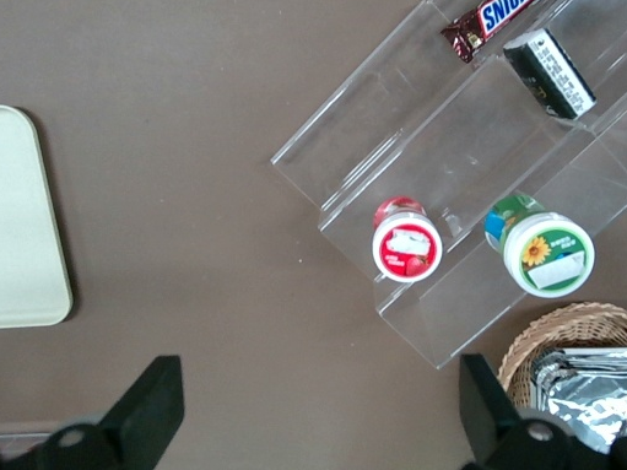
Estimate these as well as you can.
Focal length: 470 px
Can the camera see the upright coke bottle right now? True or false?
False.

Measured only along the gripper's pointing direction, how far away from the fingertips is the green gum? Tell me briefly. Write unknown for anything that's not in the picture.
6.0 inches more.

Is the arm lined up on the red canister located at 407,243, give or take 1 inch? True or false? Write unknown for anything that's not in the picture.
False.

